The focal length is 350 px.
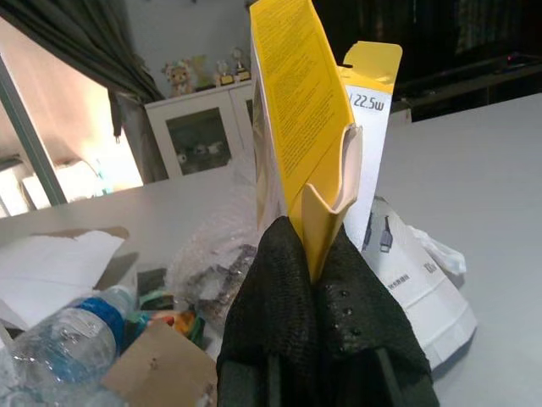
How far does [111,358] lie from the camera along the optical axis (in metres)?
0.225

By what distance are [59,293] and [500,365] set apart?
1.162ft

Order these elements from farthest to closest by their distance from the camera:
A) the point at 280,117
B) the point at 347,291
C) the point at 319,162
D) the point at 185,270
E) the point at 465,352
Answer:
the point at 185,270
the point at 465,352
the point at 280,117
the point at 319,162
the point at 347,291

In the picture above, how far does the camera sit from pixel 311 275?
0.070 m

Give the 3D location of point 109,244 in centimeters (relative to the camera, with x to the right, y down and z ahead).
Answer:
(-19.0, 4.8, 39.8)

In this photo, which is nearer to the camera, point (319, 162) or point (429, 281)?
point (319, 162)

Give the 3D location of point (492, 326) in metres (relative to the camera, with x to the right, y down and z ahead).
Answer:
(0.140, 0.079, 0.219)

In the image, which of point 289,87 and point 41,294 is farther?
point 41,294

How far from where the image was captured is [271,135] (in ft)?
0.417

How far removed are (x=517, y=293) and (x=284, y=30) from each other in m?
0.233

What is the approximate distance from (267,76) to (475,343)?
200 mm

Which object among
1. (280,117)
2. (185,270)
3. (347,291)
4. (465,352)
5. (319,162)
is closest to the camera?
(347,291)

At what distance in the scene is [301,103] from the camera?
0.119 metres

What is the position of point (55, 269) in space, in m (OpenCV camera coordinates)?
(-0.225, 0.068, 0.354)

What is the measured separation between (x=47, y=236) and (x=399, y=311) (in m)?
0.467

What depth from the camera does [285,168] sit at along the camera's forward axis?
0.106m

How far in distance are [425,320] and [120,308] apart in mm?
213

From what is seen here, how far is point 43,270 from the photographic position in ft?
1.155

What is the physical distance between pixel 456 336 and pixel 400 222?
0.084 metres

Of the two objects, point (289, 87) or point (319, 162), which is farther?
point (289, 87)

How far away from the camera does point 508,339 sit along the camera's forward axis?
20.8 centimetres

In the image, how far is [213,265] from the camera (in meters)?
0.282

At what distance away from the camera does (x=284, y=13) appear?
0.552 feet
